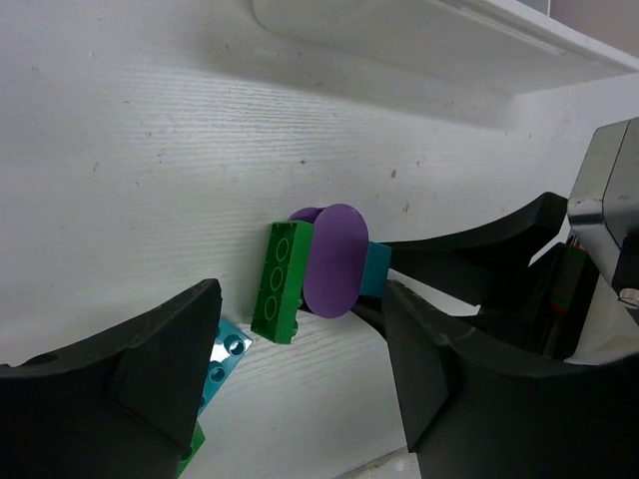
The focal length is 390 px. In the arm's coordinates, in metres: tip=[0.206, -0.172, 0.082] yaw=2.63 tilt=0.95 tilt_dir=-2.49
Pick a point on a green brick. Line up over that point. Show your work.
Green brick: at (274, 323)
Where the gripper would land: (240, 268)
Offset right in the picture ≈ 0.007 m
Offset up in the picture ≈ -0.026 m
Picture right, in the arm's axes = (cos(yaw), sin(yaw)) = (cos(2.63), sin(2.63)) = (-0.872, 0.490)
Picture up, in the arm's axes = (-sin(yaw), cos(yaw)) = (-0.490, -0.872)
Move = offset right × picture right + offset up × picture up = 0.007 × (-0.872, 0.490) + (-0.026) × (-0.490, -0.872) = (0.007, 0.026) m
New position = tip + move = (0.206, -0.172) + (0.007, 0.026) = (0.213, -0.146) m
Length of the move = √(0.007² + 0.026²) = 0.027 m
Lined up to begin with (within 0.02 m)? 0.027 ≥ 0.02, so no
